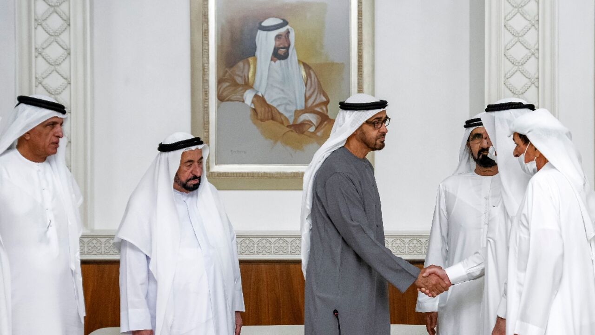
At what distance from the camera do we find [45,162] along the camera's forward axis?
12.3 feet

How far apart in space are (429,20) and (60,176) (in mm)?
3401

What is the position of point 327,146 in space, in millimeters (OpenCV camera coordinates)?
(164, -114, 3348)

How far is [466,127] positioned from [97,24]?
3337 mm

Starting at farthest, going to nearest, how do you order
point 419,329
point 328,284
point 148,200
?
point 419,329
point 148,200
point 328,284

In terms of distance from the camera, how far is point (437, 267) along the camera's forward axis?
136 inches

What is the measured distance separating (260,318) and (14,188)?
258cm

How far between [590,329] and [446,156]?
3.00 m

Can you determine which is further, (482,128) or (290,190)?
(290,190)

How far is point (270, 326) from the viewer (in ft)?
16.3

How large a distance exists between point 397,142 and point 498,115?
217 cm

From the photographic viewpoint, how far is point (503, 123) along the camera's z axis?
335 centimetres

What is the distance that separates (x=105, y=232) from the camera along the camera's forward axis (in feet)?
17.4

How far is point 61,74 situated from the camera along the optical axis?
5164 mm

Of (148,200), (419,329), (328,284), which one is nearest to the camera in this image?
(328,284)

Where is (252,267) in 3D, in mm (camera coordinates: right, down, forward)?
(-390, 858, 5359)

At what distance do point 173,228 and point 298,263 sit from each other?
74.4 inches

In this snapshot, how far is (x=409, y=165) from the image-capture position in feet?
18.2

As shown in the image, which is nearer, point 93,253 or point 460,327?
point 460,327

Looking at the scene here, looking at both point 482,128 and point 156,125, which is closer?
point 482,128

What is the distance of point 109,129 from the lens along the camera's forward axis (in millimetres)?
5461

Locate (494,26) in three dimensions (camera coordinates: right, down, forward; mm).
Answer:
(1588, -1135, 5012)

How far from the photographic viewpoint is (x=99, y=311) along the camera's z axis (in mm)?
5297
